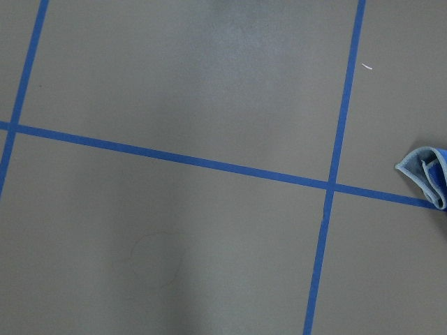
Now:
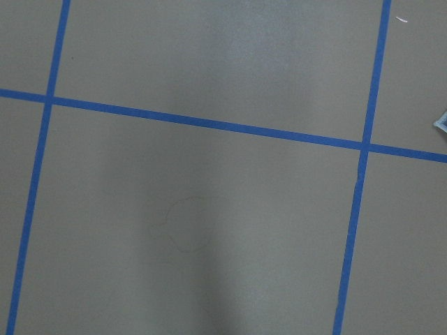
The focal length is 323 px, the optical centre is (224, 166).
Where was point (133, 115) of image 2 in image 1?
[102, 147]
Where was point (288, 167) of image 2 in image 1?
[257, 205]
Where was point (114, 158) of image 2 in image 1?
[80, 190]
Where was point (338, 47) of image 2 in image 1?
[307, 89]
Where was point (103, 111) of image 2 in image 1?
[70, 141]
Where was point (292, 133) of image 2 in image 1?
[261, 171]
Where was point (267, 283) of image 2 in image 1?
[232, 322]
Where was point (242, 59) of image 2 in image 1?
[214, 96]
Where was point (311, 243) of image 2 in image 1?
[277, 281]
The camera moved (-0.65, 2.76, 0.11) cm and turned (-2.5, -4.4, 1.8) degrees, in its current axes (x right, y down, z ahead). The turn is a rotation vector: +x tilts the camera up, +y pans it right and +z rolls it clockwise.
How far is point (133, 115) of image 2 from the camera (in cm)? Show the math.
In image 1: (102, 147)
Lens distortion: small
Corrected for the turn = (102, 147) rotated by (2.5, 4.4, -1.8) degrees = (129, 137)
Parallax in y = 137 − 115 = 22 px
Pixels from centre = 137 − 166 = -29 px
Depth = (focal length × move down − pixels from centre × move ahead) / parallax = (323 × 2.76 − (-29) × 0.11) / 22 = (891.48 − (-3.19)) / 22 = 894.67 / 22 = 40.7 cm
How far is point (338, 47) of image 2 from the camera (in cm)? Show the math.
In image 1: (307, 89)
Lens distortion: small
Corrected for the turn = (307, 89) rotated by (2.5, 4.4, -1.8) degrees = (332, 69)
Parallax in y = 69 − 47 = 22 px
Pixels from centre = 69 − 166 = -97 px
Depth = (focal length × move down − pixels from centre × move ahead) / parallax = (323 × 2.76 − (-97) × 0.11) / 22 = (891.48 − (-10.67)) / 22 = 902.15 / 22 = 41.0 cm
